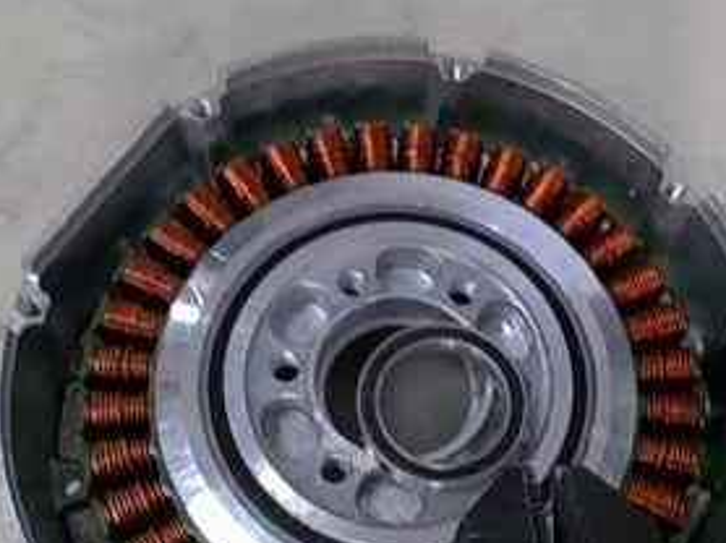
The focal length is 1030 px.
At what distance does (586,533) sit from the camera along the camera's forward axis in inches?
3.19

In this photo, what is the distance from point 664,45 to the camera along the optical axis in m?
0.186

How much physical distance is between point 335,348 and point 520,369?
0.075 feet

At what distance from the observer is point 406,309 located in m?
0.129

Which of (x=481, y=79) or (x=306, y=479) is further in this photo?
(x=481, y=79)

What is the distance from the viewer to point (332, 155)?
0.456 ft

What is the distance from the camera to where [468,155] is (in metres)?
0.140

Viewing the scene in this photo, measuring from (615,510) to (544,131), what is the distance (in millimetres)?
71

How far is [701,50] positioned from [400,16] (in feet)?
0.178

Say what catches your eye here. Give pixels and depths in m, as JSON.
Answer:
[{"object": "housing", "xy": [374, 390], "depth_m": 0.124}]

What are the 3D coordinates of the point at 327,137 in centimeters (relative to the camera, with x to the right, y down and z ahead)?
(-0.5, -1.8, 14.0)

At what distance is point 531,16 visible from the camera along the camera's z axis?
187 mm

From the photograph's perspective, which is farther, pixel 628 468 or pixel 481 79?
pixel 481 79

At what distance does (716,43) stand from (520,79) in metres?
0.067

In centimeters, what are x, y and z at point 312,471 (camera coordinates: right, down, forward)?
(-0.6, 2.3, 12.0)

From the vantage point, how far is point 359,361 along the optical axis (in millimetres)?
128

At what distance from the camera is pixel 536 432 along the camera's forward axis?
12.2 centimetres
